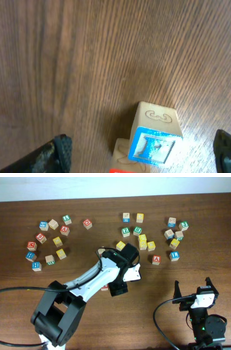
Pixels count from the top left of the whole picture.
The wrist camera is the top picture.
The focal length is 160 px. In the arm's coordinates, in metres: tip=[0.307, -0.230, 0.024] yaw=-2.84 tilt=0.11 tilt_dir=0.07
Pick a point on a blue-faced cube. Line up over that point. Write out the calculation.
Blue-faced cube: pixel (155, 140)
Going straight down, the gripper lands at: (136, 139)
Error right in the image ≈ 0.012 m
Error up in the image ≈ 0.001 m
Image right, in the arm's axes = (cos(yaw), sin(yaw)) = (cos(-2.84), sin(-2.84)) = (-0.955, -0.297)
Image up, in the arm's axes = (-sin(yaw), cos(yaw)) = (0.297, -0.955)
Move = error right * image right + error up * image up = 0.012 * (-0.955, -0.297) + 0.001 * (0.297, -0.955) = (-0.011, -0.005) m
New position = tip + move = (0.307, -0.230) + (-0.011, -0.005) = (0.296, -0.235) m
Length of the move = sqrt((-0.011)^2 + (-0.005)^2) = 0.012 m
Already lined up (within 0.02 m)? 0.012 < 0.02, so yes
